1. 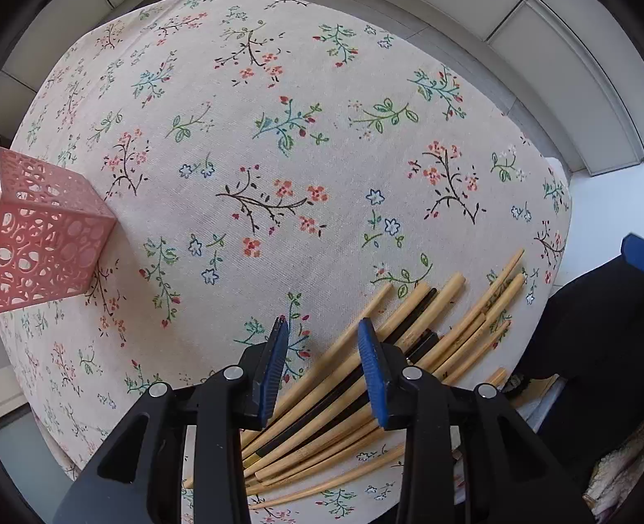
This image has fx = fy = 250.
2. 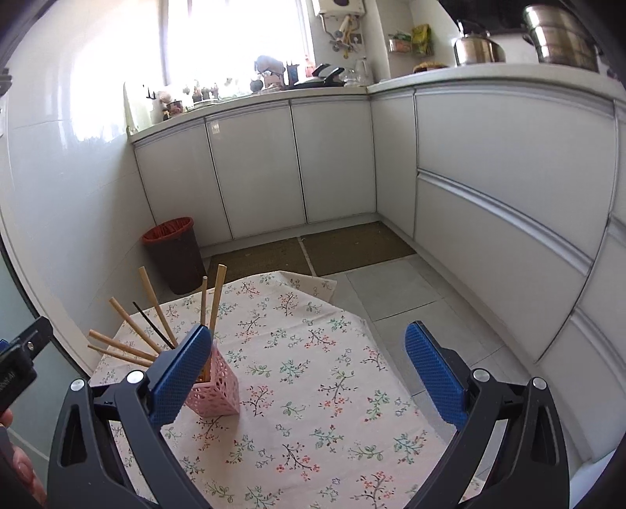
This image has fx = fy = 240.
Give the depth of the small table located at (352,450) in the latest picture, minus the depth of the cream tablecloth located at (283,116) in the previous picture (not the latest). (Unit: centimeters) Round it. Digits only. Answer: 10
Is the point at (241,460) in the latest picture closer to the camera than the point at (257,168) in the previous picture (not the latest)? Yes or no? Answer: No.
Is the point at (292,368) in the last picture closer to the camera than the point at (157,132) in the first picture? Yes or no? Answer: No.
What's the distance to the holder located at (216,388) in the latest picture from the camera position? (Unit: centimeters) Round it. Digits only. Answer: 25
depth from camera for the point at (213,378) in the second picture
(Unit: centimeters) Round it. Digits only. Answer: 25
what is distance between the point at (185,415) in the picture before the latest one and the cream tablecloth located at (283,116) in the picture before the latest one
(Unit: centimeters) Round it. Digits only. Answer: 15
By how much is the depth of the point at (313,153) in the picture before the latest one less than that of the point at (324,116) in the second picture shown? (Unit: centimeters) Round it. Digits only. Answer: 87
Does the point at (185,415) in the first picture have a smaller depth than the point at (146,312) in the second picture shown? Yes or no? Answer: Yes.
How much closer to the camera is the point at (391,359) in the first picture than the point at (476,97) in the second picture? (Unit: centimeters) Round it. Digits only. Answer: 33
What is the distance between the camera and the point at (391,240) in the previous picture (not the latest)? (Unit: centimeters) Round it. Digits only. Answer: 14
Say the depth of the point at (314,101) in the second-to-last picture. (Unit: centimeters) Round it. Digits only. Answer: 13
